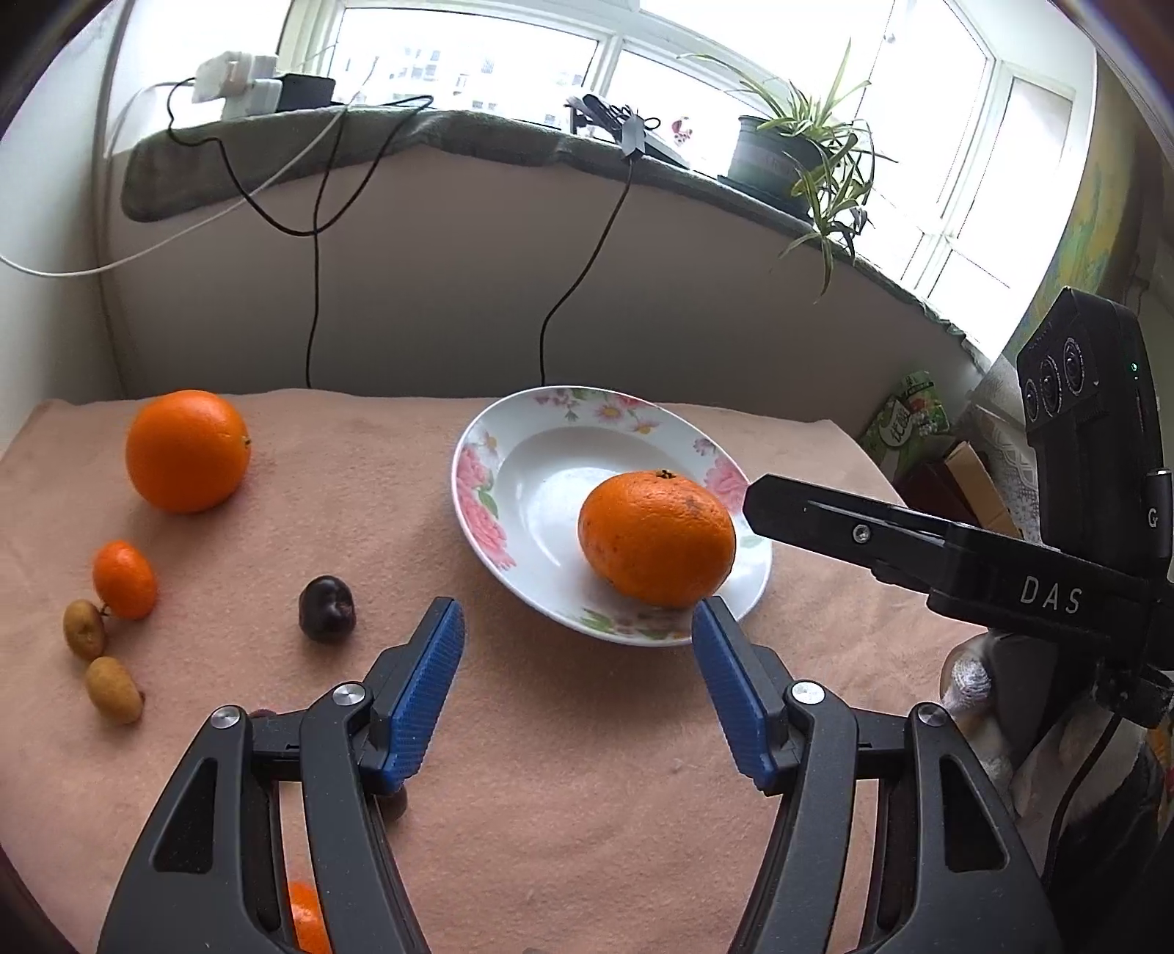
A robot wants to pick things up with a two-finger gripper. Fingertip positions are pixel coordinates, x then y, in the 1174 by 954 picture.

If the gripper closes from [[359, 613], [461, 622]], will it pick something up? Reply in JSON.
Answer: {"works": false, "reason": "finger_hits_object"}

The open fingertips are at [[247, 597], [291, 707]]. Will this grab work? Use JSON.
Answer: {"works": false, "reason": "misses"}

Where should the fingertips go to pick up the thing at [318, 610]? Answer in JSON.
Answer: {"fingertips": [[280, 638], [379, 600]]}

